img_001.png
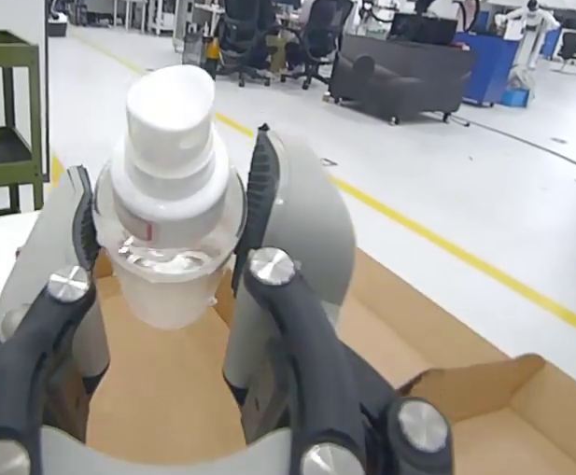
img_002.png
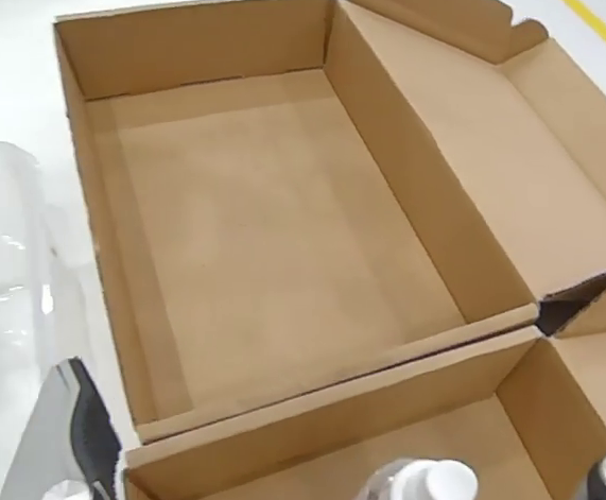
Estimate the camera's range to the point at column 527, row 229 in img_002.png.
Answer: 30 cm
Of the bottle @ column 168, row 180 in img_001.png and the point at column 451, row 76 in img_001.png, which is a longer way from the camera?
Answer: the point at column 451, row 76 in img_001.png
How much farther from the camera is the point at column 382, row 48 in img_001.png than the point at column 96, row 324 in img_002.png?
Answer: 298 cm
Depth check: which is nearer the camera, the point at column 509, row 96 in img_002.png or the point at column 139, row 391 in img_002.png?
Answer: the point at column 139, row 391 in img_002.png
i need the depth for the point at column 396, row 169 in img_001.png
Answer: 263 cm
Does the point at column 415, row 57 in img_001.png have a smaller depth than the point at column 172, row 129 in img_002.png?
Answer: no
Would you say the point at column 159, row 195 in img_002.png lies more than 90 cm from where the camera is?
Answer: no
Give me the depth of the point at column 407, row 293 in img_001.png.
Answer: 61 cm
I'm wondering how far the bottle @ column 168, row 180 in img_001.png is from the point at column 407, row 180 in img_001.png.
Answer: 252 cm
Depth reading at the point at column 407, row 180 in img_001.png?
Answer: 251 cm
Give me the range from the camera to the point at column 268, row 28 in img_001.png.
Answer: 376 cm
